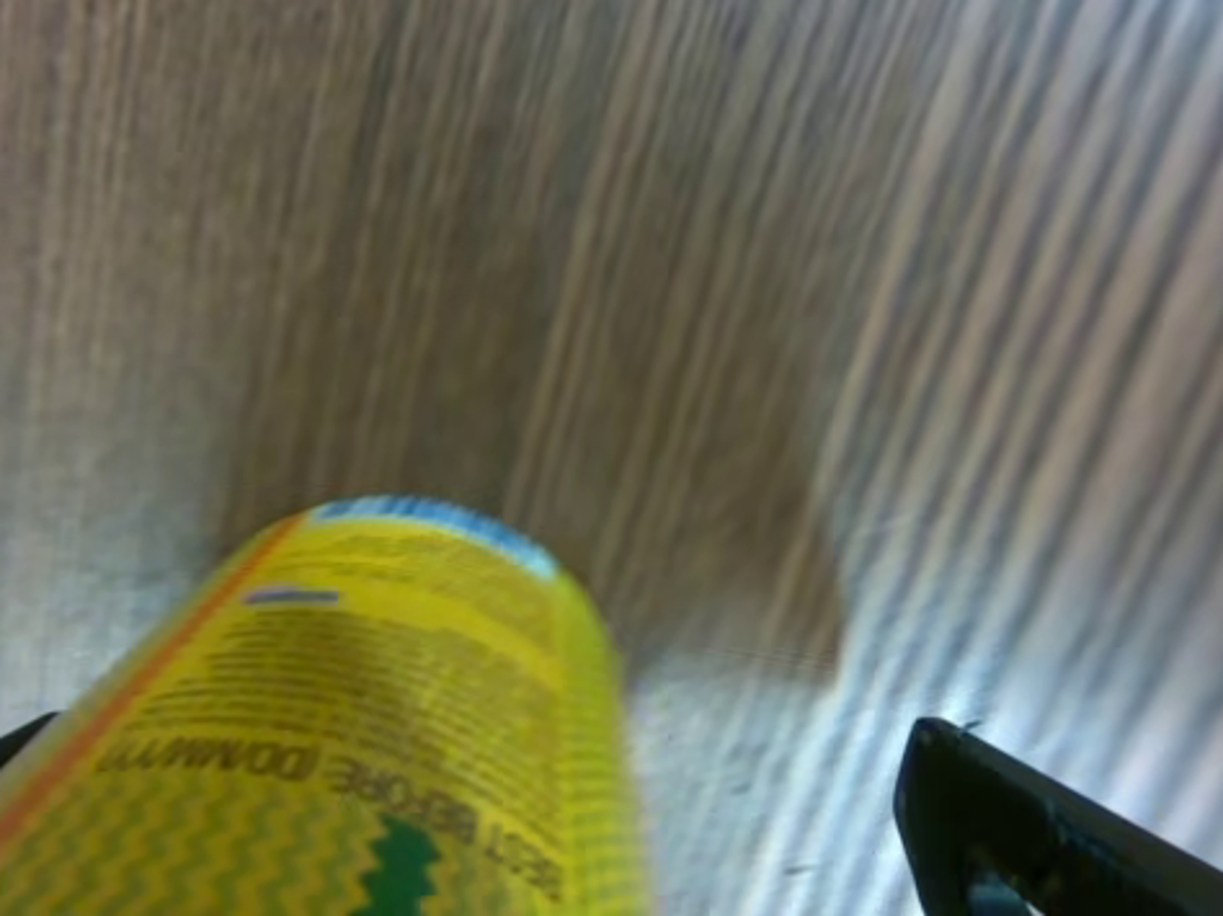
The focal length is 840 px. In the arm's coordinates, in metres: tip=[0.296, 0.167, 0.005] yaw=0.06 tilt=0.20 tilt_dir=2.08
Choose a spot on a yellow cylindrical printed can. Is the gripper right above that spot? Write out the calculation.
Yellow cylindrical printed can: pixel (339, 752)
Spot straight below the gripper: (507, 667)
Gap right in the picture: about -0.010 m
Gap up in the picture: about 0.019 m, after correcting for the viewing angle (in raw pixels, the point is below the landing spot)
Picture right, in the arm's axes = (cos(yaw), sin(yaw)) = (cos(0.06), sin(0.06)) = (0.998, 0.060)
Picture up, in the arm's axes = (-sin(yaw), cos(yaw)) = (-0.060, 0.998)
Move = gap right * picture right + gap up * picture up = -0.010 * (0.998, 0.060) + 0.019 * (-0.060, 0.998) = (-0.011, 0.018) m
New position = tip + move = (0.296, 0.167) + (-0.011, 0.018) = (0.285, 0.185) m
Distance to move = sqrt((-0.011)^2 + 0.018^2) = 0.021 m
Lined up (within 0.02 m)? 0.021 >= 0.02, so no
